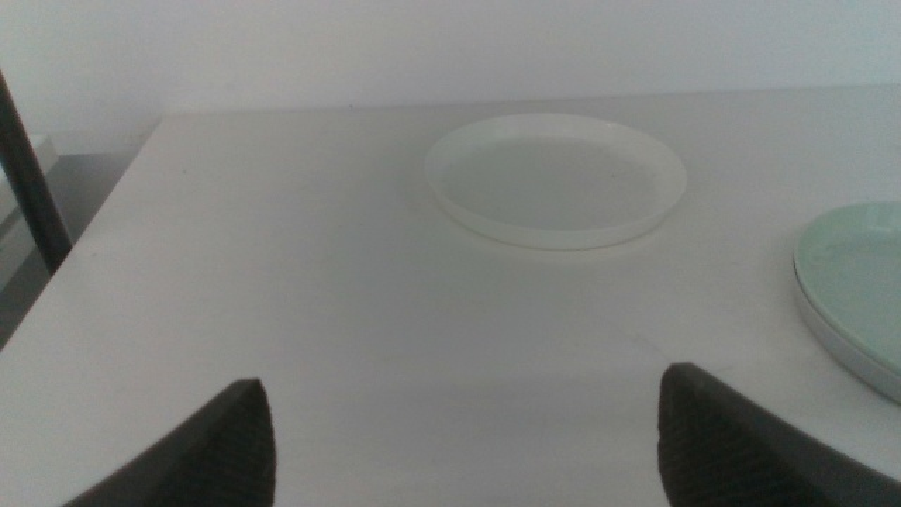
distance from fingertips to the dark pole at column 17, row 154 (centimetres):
37.2
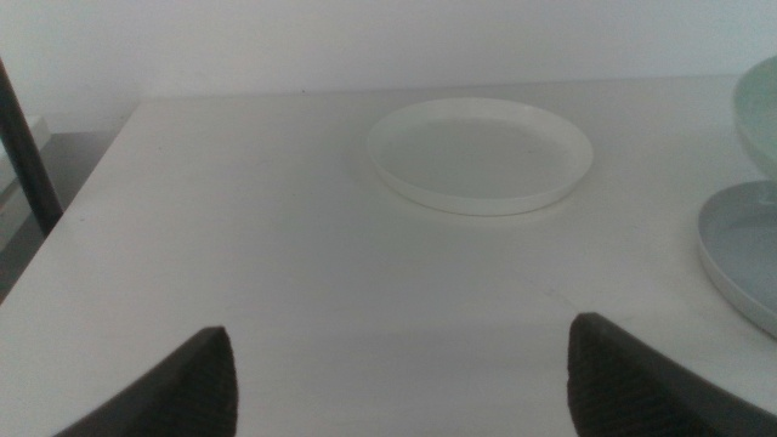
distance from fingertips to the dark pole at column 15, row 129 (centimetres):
37.2
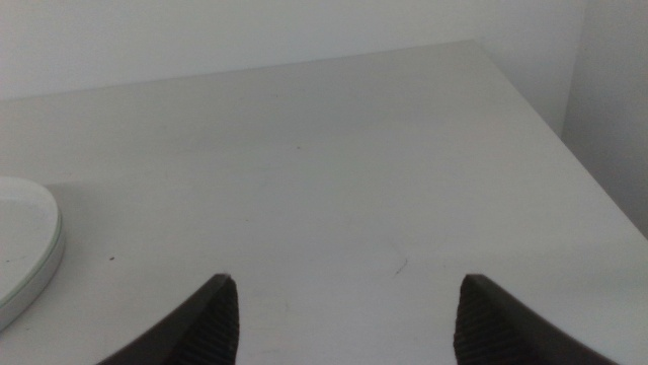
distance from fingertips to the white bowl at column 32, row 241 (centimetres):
33.2
